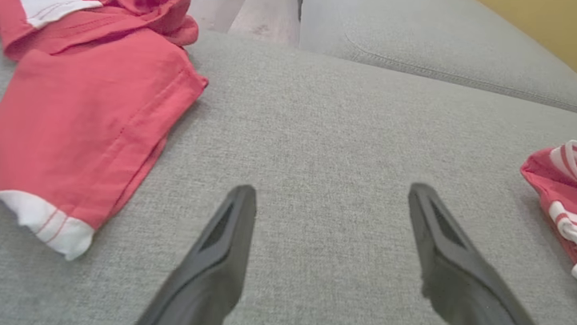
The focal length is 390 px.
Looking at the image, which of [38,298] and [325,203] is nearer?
[38,298]

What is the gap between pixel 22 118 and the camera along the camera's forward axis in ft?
0.653

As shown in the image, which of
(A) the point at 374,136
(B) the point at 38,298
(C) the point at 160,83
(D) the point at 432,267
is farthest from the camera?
(A) the point at 374,136

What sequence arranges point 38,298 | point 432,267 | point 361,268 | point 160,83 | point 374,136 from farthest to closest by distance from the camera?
point 374,136 > point 160,83 > point 361,268 > point 38,298 > point 432,267

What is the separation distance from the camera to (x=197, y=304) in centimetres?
7.1

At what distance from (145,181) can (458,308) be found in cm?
17.2

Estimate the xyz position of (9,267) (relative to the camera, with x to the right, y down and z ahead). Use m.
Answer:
(-0.109, 0.041, 0.161)

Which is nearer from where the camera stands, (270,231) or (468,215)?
(270,231)

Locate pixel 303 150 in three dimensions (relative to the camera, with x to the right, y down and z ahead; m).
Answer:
(0.010, -0.007, 0.251)

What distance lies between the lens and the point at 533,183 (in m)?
0.233

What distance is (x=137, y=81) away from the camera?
9.26 inches

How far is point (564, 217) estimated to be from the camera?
0.679 ft

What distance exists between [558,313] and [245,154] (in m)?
0.191

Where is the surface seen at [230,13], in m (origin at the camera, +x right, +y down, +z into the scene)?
(-0.240, -0.626, 1.675)

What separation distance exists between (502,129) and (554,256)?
0.507 ft

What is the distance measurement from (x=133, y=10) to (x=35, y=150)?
15.5cm

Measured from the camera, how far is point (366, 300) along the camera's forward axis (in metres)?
0.174

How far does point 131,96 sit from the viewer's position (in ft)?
0.740

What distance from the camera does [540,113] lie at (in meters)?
0.406

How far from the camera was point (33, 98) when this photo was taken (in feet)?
0.687

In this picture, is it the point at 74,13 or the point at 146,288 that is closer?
the point at 146,288

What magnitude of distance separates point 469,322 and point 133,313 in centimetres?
13.0

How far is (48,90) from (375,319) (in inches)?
7.77
